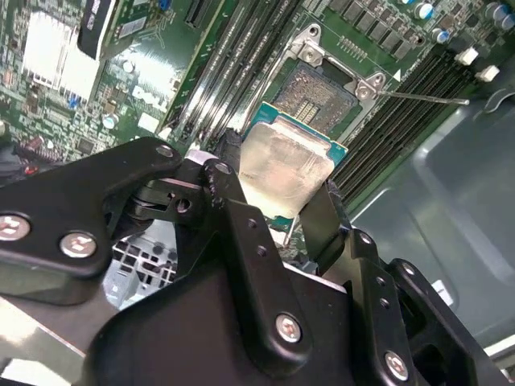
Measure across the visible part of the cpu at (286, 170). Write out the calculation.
Actual span: about 4.2 cm
Endpoints: (241, 144), (318, 188)
Apparent span = sqrt((318 - 241)^2 + (188 - 144)^2) = 89 px
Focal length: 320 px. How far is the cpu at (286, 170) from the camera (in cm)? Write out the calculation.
Distance from the camera = focal length * actual span / apparent span = 320 * 4.2 / 89 = 15.1 cm
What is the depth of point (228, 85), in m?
0.220
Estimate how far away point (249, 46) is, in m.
0.205
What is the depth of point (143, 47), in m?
0.208
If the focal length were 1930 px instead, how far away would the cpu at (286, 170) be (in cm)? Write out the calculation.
Distance from the camera = focal length * actual span / apparent span = 1930 * 4.2 / 89 = 91.1 cm
